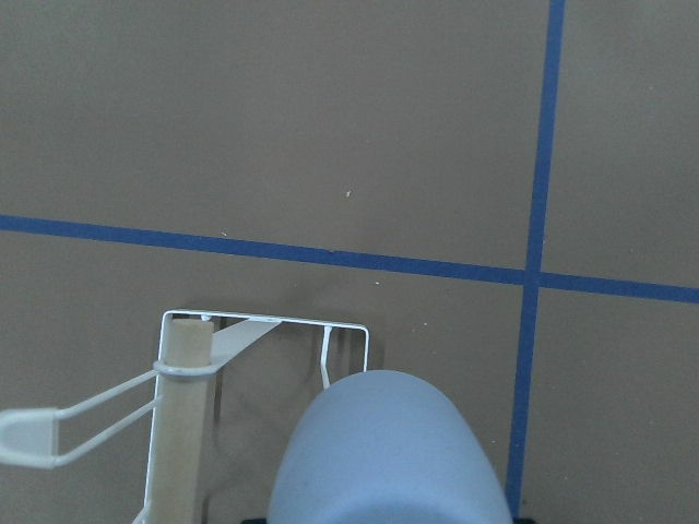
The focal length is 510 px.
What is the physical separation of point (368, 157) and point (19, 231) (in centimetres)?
24.0

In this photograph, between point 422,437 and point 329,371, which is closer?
point 422,437

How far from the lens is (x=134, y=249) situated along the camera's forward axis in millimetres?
338

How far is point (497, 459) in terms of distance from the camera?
330 mm

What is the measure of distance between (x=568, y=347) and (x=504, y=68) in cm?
19.0

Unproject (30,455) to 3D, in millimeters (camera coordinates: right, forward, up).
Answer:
(-111, 175, -67)

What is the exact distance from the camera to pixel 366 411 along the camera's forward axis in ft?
0.454

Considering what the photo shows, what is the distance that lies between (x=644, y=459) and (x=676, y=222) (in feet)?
0.514

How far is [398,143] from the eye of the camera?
0.337 metres

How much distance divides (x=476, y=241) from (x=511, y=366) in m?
0.085

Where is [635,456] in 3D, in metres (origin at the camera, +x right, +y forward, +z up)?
(0.186, 0.329, -0.126)

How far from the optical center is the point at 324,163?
338mm

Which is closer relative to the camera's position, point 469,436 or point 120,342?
point 469,436

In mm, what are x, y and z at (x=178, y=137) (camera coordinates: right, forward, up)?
(-115, 340, 85)

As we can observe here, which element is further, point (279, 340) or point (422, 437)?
point (279, 340)

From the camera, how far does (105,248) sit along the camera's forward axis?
0.338 m

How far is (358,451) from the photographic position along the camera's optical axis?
0.400 feet

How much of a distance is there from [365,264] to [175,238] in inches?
5.02

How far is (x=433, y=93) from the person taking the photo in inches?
13.31

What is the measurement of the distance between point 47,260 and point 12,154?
0.076m

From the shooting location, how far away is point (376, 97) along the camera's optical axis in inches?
13.33
